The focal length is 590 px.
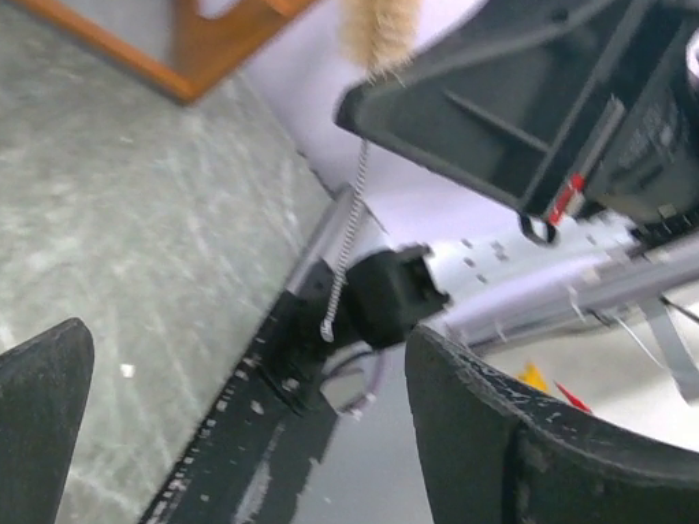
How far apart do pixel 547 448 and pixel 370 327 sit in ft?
1.535

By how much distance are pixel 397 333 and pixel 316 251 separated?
192mm

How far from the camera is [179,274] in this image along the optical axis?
0.504 meters

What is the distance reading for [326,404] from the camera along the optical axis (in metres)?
0.595

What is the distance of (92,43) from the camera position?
506 millimetres

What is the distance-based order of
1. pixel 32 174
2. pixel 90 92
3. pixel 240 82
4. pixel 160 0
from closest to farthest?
1. pixel 32 174
2. pixel 90 92
3. pixel 160 0
4. pixel 240 82

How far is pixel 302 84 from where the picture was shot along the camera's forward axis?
0.781 meters

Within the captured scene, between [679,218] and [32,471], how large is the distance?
32.3 cm

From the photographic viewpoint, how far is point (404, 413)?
2.349ft

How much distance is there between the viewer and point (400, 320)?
527 mm

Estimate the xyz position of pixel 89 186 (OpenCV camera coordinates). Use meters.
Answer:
(-0.212, -0.061, 0.458)

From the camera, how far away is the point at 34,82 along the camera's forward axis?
1.486 feet

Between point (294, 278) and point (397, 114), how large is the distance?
45.3 centimetres

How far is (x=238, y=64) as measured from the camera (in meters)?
0.559

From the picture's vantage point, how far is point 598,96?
0.221m

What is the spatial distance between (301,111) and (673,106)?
0.593 m

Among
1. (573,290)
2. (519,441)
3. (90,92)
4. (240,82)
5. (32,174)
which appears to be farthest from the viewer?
(573,290)

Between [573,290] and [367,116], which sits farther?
[573,290]

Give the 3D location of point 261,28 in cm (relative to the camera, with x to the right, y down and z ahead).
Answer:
(-8.2, -21.7, 54.1)

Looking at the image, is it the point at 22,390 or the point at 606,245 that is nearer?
the point at 22,390

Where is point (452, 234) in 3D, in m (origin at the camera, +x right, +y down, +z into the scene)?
(0.140, -0.038, 0.853)

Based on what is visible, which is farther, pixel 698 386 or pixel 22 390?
pixel 698 386

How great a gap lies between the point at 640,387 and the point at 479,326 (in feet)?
1.414
